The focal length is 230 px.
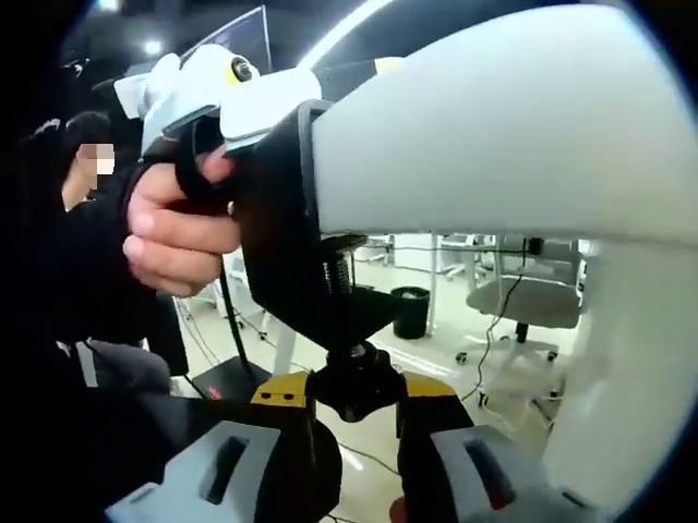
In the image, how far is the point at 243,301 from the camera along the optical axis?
62.62 inches

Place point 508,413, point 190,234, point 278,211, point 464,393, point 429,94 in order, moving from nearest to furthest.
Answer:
1. point 429,94
2. point 278,211
3. point 190,234
4. point 508,413
5. point 464,393

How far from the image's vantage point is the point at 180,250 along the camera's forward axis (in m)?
0.088

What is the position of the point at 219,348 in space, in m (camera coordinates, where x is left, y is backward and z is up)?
(0.925, -1.259, -0.572)

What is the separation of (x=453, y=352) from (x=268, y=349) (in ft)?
3.534

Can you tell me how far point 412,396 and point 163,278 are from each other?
13.2cm

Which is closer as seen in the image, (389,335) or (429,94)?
(429,94)

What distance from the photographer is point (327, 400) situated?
0.291 feet

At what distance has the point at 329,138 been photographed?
0.037 metres

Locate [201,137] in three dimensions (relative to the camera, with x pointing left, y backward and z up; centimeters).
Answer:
(6.0, -6.3, 4.7)

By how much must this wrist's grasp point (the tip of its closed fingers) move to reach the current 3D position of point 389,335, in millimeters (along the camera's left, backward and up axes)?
(-187, -1287, -409)

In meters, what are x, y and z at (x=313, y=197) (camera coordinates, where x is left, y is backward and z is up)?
(0.009, -0.044, 0.013)

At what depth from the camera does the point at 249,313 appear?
5.345ft

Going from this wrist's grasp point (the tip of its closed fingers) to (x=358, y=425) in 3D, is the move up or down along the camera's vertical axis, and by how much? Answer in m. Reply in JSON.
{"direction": "down", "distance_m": 0.563}

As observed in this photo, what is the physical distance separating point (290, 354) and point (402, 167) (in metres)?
0.773

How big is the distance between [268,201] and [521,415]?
3.367 ft

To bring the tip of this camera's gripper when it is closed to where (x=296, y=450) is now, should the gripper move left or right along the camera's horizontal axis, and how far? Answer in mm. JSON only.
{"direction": "left", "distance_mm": 31}

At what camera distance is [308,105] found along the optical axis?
39mm

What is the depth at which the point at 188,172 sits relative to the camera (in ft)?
0.213

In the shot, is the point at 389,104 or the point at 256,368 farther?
the point at 256,368

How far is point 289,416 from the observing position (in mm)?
64

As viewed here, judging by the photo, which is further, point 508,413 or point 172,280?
point 508,413

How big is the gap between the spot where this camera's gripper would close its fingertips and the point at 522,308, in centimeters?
77.6

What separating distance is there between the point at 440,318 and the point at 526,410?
0.995 meters

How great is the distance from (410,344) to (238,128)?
1369 mm

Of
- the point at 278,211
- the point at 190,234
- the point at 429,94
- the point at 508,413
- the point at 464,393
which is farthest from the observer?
the point at 464,393

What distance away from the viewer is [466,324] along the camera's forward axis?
1.414 meters
